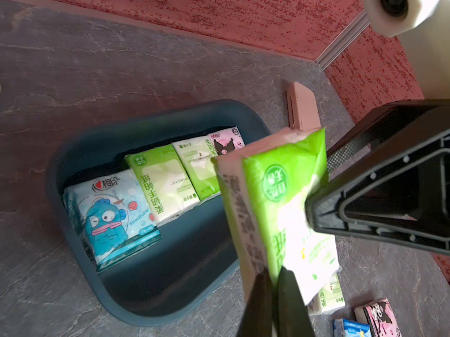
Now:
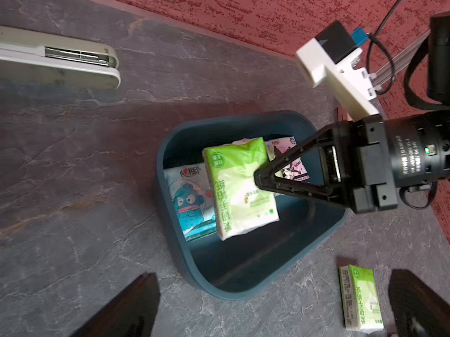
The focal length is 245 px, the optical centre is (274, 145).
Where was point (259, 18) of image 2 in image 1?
[187, 0]
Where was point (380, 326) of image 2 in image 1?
[341, 304]
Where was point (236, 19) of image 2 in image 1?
[159, 3]
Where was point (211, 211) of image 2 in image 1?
[138, 225]
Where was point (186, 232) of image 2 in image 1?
[105, 256]
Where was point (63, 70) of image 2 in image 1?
out of view
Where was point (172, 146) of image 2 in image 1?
[76, 157]
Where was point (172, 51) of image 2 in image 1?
[78, 45]
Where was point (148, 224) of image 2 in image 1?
[58, 254]
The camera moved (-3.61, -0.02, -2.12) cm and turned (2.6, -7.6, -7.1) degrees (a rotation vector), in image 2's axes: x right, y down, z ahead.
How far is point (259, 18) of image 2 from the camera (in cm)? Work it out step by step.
Match in image 1: (187, 0)
Lens distortion: small, but non-square pixels can throw off triangulation
Estimated depth ≈ 47.7 cm
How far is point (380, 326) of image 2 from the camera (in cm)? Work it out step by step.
Match in image 1: (341, 304)
Lens distortion: small, but non-square pixels can throw off triangulation
Estimated depth ≈ 32.9 cm
